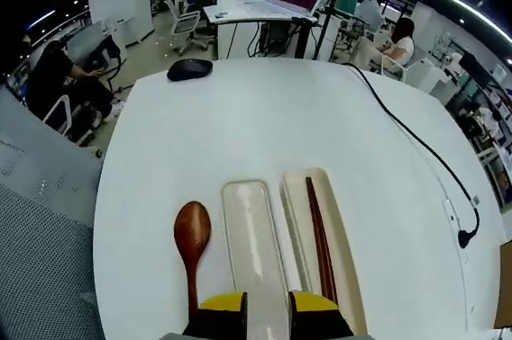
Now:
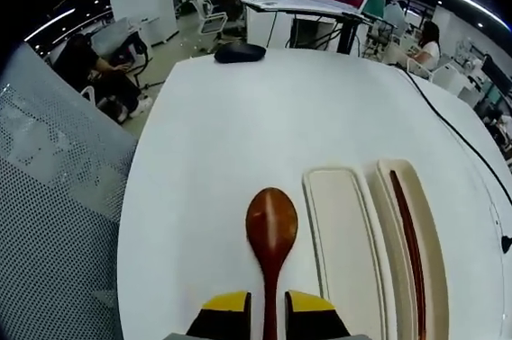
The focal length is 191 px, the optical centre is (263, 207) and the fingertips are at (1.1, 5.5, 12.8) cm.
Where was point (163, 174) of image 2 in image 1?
[121, 188]
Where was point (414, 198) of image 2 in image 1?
[327, 202]
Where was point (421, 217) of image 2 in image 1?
[333, 220]
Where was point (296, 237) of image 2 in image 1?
[208, 242]
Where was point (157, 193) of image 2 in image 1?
[117, 204]
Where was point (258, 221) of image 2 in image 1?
[182, 229]
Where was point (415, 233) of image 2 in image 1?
[325, 235]
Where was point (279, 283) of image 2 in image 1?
[196, 281]
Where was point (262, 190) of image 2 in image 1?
[187, 203]
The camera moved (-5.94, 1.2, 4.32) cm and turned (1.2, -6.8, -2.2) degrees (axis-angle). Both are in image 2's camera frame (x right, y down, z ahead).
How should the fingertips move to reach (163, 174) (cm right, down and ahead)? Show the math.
In image 1: (121, 188)
Lens distortion: too large to triangulate
Estimated depth: about 17.4 cm
Right of the camera: about -10.3 cm
Down from the camera: about -3.4 cm
Offset = (right, down, depth) - fingertips = (-10.3, -3.4, 17.4) - (1.1, 5.5, 12.8) = (-11.4, -8.9, 4.6) cm
Would the fingertips close on that exact spot? no
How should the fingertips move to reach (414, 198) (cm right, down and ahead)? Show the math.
In image 1: (327, 202)
Lens distortion: too large to triangulate
Estimated depth: about 15.0 cm
Right of the camera: about 15.3 cm
Down from the camera: about -1.0 cm
Offset = (right, down, depth) - fingertips = (15.3, -1.0, 15.0) - (1.1, 5.5, 12.8) = (14.2, -6.5, 2.2) cm
Would the fingertips close on that exact spot? no
